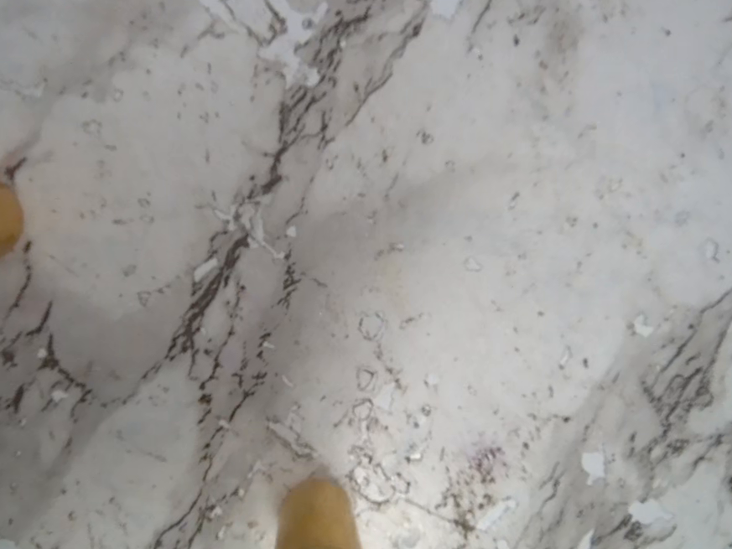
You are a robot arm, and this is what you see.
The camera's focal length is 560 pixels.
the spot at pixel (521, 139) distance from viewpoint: 14.2 centimetres.
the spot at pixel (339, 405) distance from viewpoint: 13.4 centimetres.
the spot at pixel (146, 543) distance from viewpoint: 12.4 centimetres.
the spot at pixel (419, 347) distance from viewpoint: 13.8 centimetres.
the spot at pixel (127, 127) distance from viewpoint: 12.0 centimetres.
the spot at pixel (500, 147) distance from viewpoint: 14.1 centimetres.
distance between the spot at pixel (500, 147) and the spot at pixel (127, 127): 8.7 centimetres.
